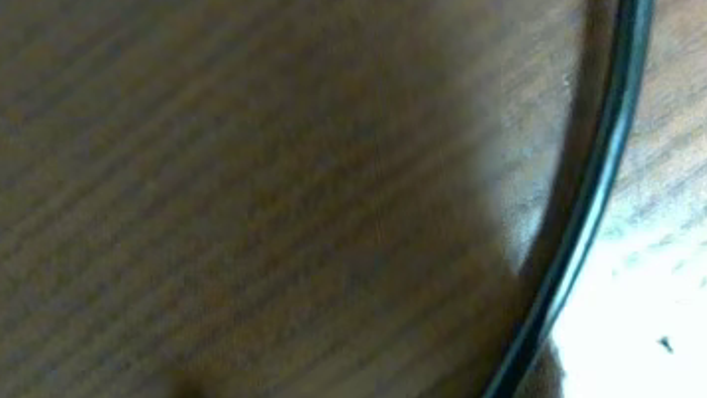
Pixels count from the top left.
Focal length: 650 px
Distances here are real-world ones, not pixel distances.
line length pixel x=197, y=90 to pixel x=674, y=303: 7.1 centimeters.
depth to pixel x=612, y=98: 8.0 centimeters.
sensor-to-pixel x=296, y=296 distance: 8.7 centimeters.
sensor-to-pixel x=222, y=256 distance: 8.6 centimeters.
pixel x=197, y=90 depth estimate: 8.0 centimeters.
